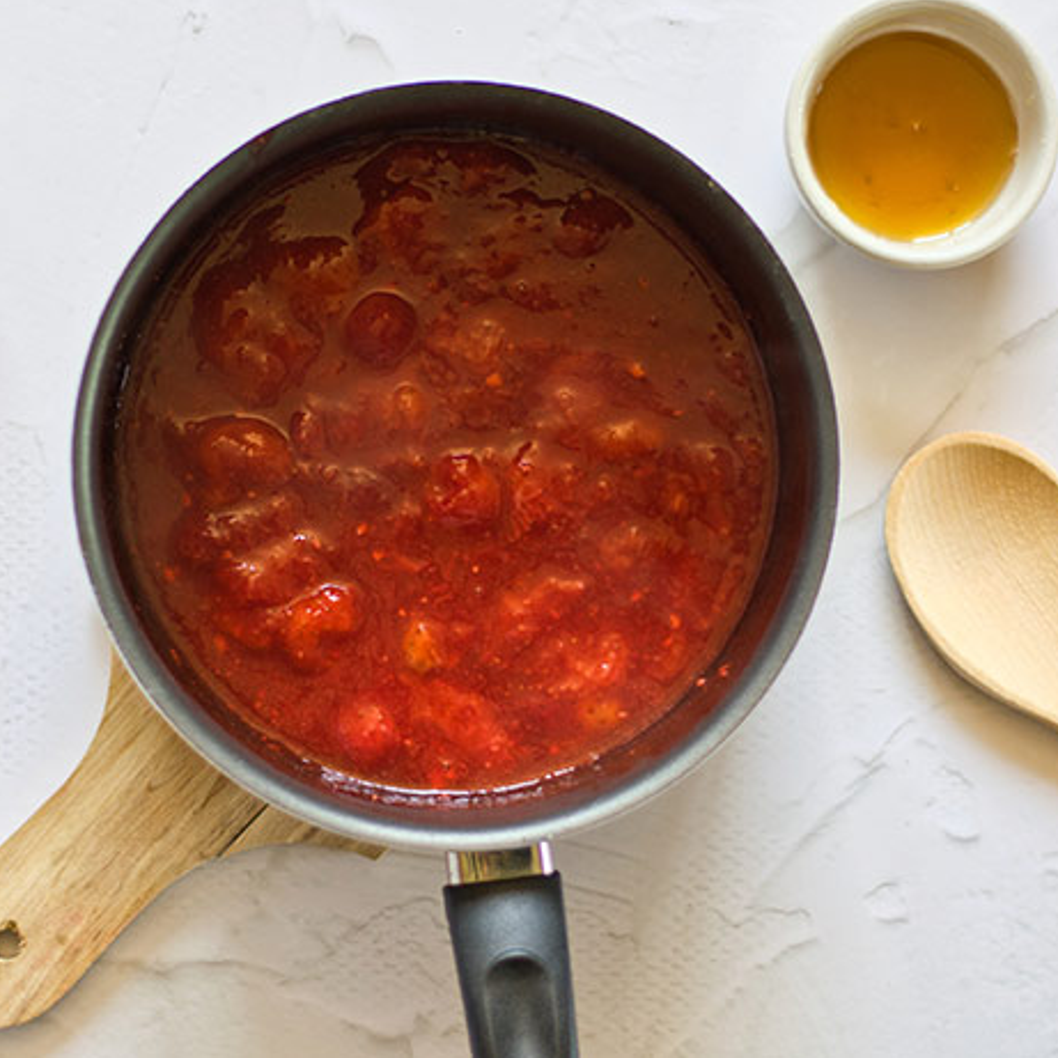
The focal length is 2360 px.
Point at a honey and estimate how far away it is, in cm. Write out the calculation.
Location: (912, 134)
Edges: (825, 79), (999, 191)
Size in the image = sqrt((999 - 825)**2 + (191 - 79)**2) = 207 px
Real size ~ 6.0 cm
Distance from the camera = focal length * real size / size in the image = 2360 * 6.0 / 207 = 68.4 cm
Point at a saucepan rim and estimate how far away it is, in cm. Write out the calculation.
Location: (106, 545)
Edges: (354, 97), (519, 841)
Size in the image = sqrt((519 - 354)**2 + (841 - 97)**2) = 762 px
Real size ~ 19.7 cm
Distance from the camera = focal length * real size / size in the image = 2360 * 19.7 / 762 = 61.0 cm
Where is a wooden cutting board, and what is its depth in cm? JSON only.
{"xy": [92, 864], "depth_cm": 66.7}
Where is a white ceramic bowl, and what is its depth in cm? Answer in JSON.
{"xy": [1017, 92], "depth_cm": 67.9}
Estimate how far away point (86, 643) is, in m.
0.68
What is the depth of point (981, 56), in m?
0.68
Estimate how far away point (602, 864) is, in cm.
68.6
